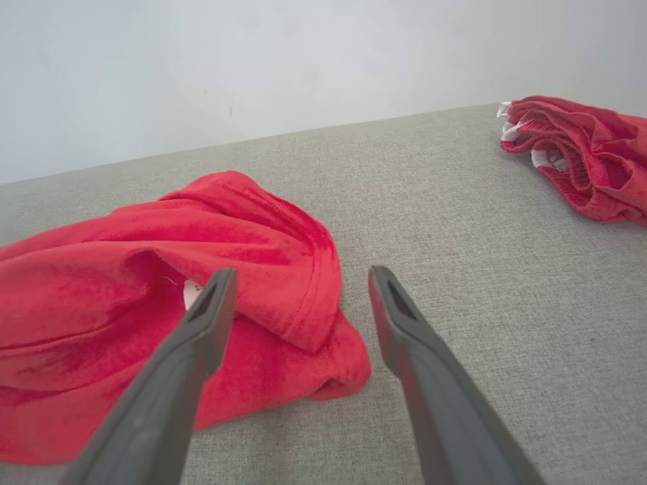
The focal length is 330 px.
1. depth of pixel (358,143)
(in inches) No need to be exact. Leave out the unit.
14
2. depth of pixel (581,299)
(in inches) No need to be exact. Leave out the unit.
7
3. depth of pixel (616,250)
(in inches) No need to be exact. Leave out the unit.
8
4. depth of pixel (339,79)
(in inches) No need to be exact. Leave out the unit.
22
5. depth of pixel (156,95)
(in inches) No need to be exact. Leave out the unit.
22
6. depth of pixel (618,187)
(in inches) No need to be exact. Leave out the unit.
8
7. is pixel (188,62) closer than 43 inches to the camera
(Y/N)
Y
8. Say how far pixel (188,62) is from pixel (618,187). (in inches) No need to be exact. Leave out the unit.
23
